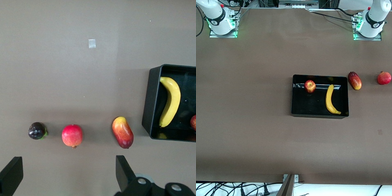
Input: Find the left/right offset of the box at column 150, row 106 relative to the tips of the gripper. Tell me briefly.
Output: It's 245 mm right.
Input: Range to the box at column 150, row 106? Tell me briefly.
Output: Somewhere near 528 mm.
